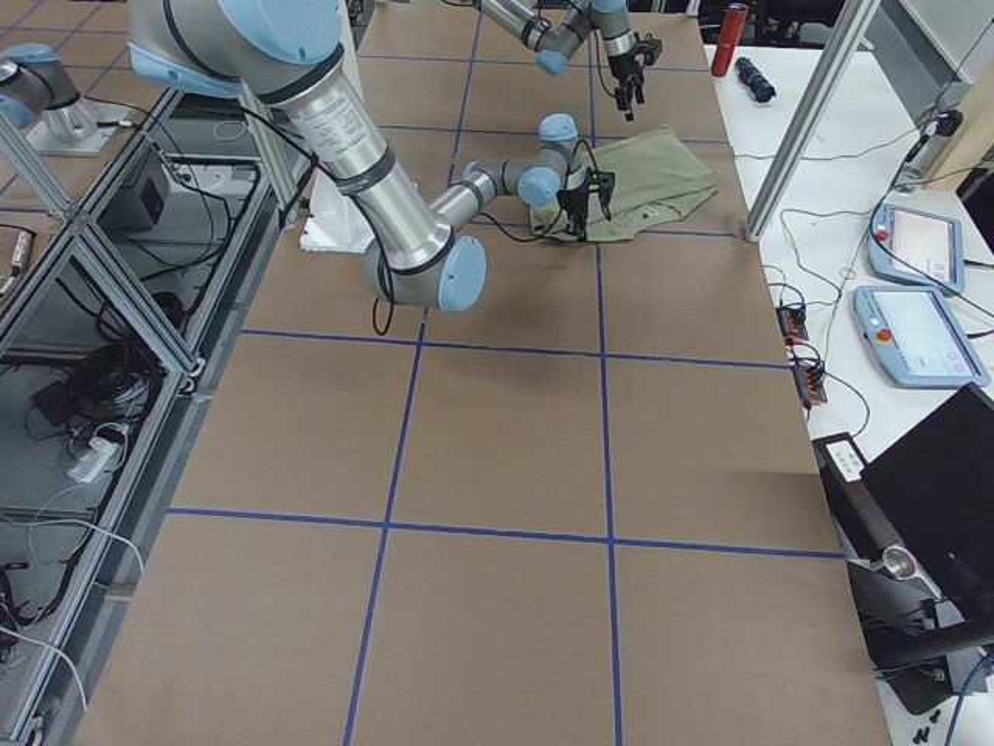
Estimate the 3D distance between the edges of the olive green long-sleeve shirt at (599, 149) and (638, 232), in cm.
31.5
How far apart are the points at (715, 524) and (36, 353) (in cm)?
237.9
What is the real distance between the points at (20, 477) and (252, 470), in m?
1.340
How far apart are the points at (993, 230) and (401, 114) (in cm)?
193.8
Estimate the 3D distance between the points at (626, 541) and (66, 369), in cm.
211.6
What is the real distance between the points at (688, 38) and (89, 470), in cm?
251.8
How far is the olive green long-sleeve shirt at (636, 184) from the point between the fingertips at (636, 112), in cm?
21.1
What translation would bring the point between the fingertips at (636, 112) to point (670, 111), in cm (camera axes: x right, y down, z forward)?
15.3, -8.8, 19.0
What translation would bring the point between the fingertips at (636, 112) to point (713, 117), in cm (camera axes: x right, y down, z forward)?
28.2, -6.2, 17.5
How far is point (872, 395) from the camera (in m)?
1.310
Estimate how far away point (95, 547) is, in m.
1.714
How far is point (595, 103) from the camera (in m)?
1.813
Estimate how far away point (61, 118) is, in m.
1.666
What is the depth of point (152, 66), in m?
0.636
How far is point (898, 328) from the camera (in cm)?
135.7
